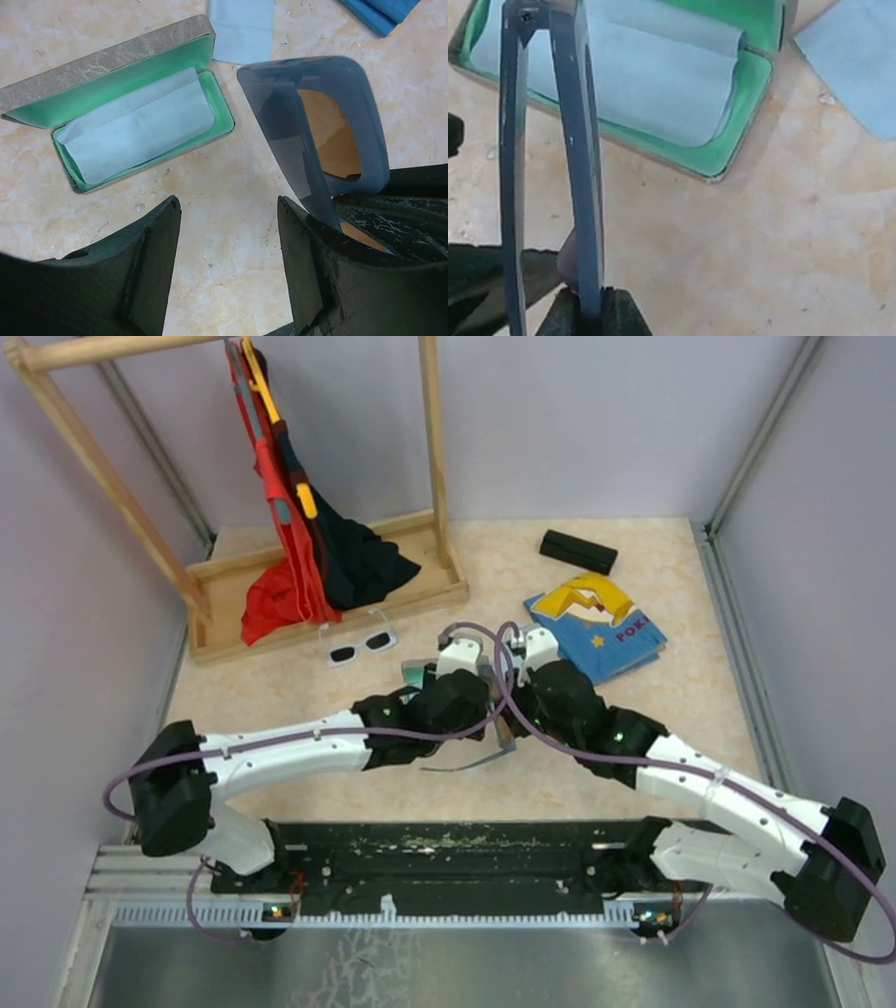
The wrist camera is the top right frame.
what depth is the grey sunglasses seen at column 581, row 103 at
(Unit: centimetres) 10.4 cm
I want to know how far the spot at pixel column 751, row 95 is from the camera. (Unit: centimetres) 30.0 cm
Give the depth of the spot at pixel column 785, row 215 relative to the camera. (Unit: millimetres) 299 mm
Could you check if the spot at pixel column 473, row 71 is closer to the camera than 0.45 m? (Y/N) Y
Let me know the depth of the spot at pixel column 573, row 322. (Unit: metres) 0.116 m
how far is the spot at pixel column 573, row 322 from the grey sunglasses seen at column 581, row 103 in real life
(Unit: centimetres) 4.2 cm
